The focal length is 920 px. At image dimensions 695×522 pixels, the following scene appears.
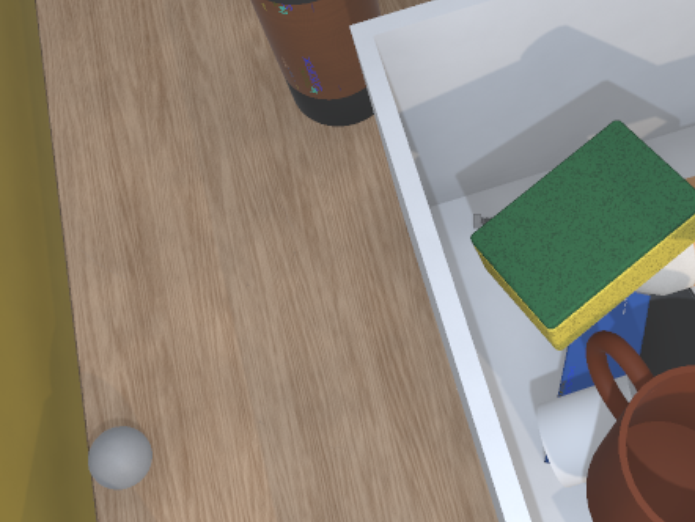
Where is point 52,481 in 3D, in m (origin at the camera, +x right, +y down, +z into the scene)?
(-0.185, 0.139, 0.606)

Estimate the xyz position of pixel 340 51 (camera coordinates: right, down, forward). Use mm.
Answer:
(-4, -130, 568)

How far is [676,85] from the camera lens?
0.548 meters

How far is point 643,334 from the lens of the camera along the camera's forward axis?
0.544 metres

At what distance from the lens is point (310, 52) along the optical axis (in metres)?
0.565

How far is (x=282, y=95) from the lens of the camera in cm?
67.3

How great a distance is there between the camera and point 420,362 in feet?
1.944

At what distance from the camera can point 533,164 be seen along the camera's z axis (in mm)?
602

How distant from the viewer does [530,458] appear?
1.835 ft

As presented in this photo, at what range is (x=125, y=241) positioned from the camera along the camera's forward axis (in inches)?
25.76
